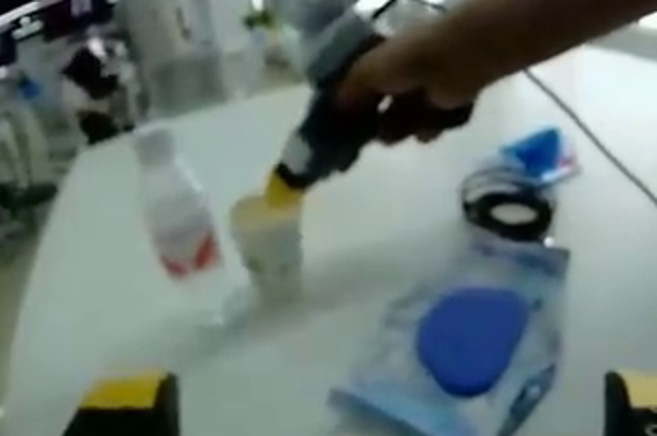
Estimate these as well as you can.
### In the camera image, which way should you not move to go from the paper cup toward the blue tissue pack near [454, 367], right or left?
left

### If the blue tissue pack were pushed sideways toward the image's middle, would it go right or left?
left

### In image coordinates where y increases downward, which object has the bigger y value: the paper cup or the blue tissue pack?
the blue tissue pack

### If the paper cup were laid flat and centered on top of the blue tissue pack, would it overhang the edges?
no

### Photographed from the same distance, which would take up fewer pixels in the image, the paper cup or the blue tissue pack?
the paper cup

